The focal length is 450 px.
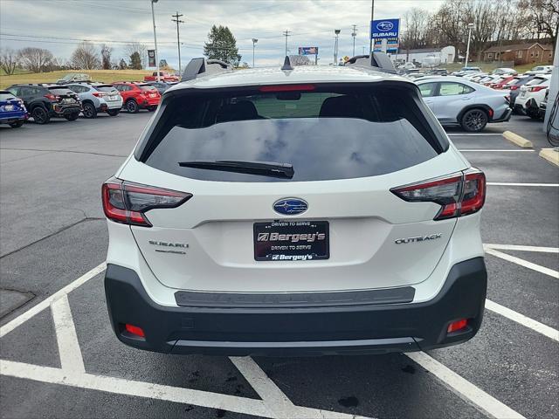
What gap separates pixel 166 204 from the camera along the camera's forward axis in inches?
84.4

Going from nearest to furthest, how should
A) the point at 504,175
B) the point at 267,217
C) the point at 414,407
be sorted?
the point at 267,217 → the point at 414,407 → the point at 504,175

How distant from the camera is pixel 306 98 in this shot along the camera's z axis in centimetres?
241

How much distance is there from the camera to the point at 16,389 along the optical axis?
2.89m

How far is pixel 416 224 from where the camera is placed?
2129 millimetres

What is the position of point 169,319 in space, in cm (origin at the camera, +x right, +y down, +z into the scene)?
(-54, 54, 220)

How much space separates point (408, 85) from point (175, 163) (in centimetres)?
127

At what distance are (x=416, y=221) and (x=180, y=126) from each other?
132 cm

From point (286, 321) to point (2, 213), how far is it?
21.3ft

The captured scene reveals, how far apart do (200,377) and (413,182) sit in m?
1.89

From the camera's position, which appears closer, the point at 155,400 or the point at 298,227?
the point at 298,227

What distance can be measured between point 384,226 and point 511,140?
1303 cm

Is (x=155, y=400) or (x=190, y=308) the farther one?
(x=155, y=400)

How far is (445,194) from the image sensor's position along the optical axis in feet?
7.08

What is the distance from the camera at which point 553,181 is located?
846 centimetres

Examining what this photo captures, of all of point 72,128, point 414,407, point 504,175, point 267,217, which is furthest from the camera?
point 72,128

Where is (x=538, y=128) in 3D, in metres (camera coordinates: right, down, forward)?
(9.36, -2.92, 16.22)

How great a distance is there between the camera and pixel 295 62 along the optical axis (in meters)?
4.20

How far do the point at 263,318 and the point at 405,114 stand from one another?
51.2 inches

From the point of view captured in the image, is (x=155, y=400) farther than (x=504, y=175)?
No

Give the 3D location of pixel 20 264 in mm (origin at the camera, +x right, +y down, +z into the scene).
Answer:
(-2859, 603, 4957)

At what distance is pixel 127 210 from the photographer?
224 centimetres

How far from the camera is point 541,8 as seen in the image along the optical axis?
7275 cm
